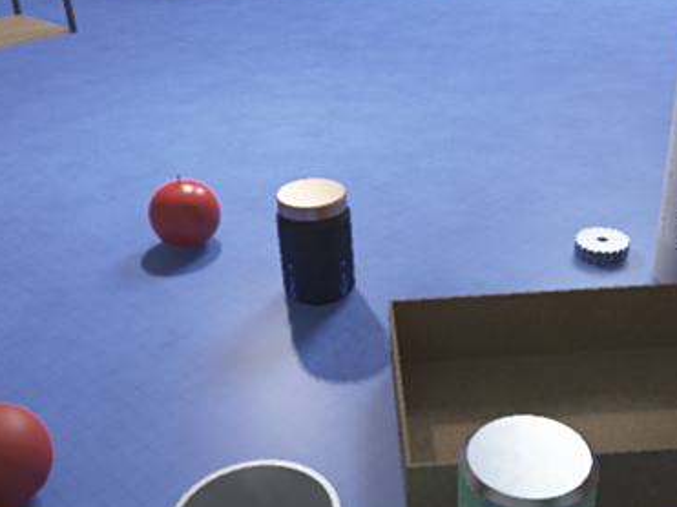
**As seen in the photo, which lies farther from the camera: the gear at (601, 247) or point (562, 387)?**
gear at (601, 247)

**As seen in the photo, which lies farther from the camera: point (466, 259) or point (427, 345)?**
point (466, 259)

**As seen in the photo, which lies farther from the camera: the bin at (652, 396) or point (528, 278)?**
point (528, 278)

